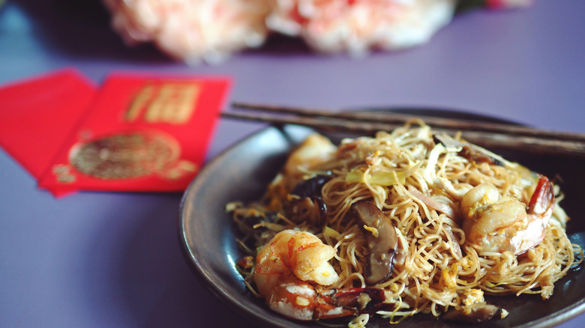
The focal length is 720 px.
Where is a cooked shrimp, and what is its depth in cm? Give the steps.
Location: (307, 279)
Opposite edges: (258, 254), (372, 311)
Span in pixels = √((372 − 258)² + (311 − 254)²) = 127 px
Real span ≈ 5.6 cm
Distance = focal length × real span ÷ span in pixels = 720 × 5.6 ÷ 127 = 31.7 cm
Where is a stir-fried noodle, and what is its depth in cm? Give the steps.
Location: (420, 216)
Opposite edges: (231, 204), (579, 246)
Span in pixels = √((579 − 231)² + (246 − 204)²) = 351 px
Real span ≈ 16.8 cm
Distance = focal length × real span ÷ span in pixels = 720 × 16.8 ÷ 351 = 34.5 cm
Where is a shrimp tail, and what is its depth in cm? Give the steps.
Location: (349, 302)
Opposite edges: (317, 307), (385, 297)
Span in pixels = √((385 − 317)² + (307 − 297)²) = 69 px
Real span ≈ 3.0 cm
Distance = focal length × real span ÷ span in pixels = 720 × 3.0 ÷ 69 = 31.3 cm
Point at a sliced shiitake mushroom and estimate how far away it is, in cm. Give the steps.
Location: (376, 241)
Opposite edges: (369, 202), (384, 281)
Span in pixels = √((384 − 369)² + (281 − 202)²) = 80 px
Real span ≈ 3.7 cm
Distance = focal length × real span ÷ span in pixels = 720 × 3.7 ÷ 80 = 33.3 cm
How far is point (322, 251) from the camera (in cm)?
31.9
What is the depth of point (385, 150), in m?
0.37
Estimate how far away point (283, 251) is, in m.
0.33
